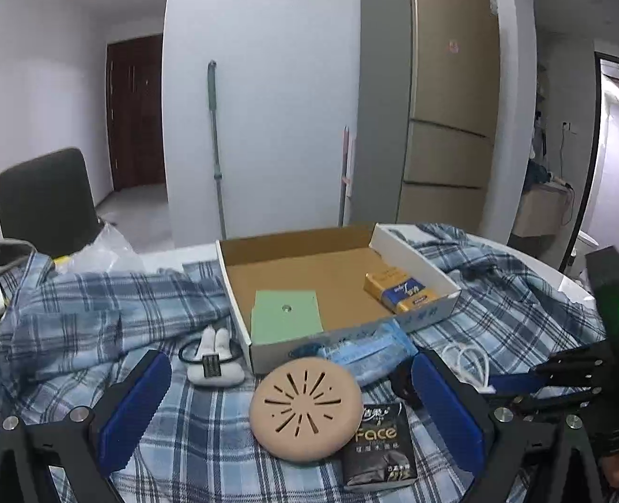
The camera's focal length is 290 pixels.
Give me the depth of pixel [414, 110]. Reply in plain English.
Looking through the camera, pixel [414, 110] is about 36.9 in away.
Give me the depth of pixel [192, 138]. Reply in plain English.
Looking through the camera, pixel [192, 138] is about 46.5 in away.
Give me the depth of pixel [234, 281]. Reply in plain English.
Looking through the camera, pixel [234, 281] is about 13.4 in away.
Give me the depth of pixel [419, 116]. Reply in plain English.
Looking through the camera, pixel [419, 116] is about 37.5 in away.
